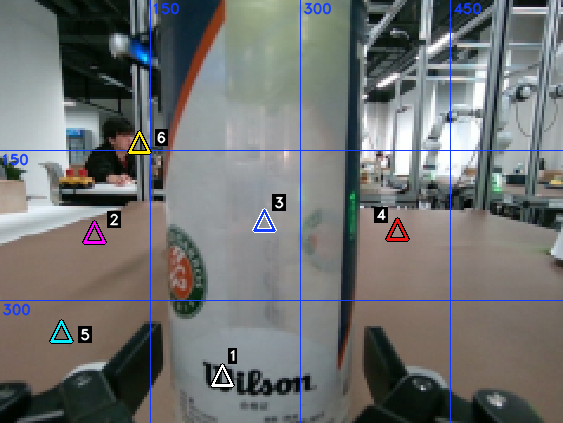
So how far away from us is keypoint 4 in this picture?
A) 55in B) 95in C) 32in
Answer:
C
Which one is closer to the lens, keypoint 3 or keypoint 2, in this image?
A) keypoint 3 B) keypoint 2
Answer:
A
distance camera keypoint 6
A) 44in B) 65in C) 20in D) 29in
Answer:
A
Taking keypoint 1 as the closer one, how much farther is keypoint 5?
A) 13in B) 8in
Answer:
B
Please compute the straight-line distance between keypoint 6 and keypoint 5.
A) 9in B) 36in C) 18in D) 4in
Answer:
B
